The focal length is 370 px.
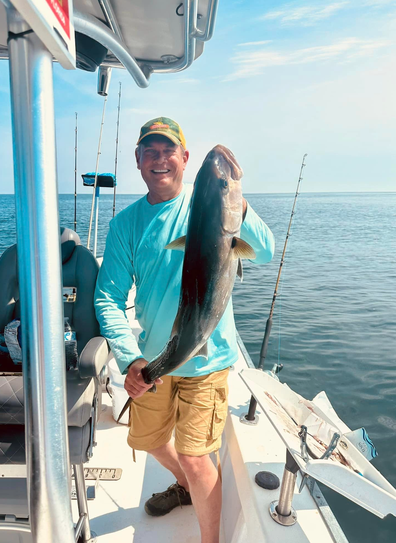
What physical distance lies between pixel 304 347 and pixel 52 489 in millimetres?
7545

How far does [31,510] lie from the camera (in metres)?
0.70

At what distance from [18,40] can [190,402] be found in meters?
1.96

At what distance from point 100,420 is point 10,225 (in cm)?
2911

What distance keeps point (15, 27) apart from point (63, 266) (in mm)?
2428

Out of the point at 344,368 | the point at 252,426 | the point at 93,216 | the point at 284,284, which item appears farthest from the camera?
the point at 284,284

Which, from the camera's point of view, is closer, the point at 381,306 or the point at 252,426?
the point at 252,426

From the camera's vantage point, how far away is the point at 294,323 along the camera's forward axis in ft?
29.5

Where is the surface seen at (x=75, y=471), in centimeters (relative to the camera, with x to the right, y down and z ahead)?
(-68, 112, 207)

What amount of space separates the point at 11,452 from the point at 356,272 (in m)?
13.7

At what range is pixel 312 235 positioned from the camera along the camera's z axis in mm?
23094

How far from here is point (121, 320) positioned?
7.14 feet

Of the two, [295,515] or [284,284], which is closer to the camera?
[295,515]

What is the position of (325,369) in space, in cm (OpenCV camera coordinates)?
(234, 181, 684)

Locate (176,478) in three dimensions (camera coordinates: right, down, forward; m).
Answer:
(-0.15, 1.46, 2.62)

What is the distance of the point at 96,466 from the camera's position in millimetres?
3004

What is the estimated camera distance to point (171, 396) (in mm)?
2316

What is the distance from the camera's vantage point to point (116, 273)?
2215 mm

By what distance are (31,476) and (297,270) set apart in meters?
14.2

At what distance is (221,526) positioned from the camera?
8.34ft

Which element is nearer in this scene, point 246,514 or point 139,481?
point 246,514

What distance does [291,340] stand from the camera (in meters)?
8.07

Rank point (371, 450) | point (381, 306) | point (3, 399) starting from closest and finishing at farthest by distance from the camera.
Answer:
point (371, 450)
point (3, 399)
point (381, 306)
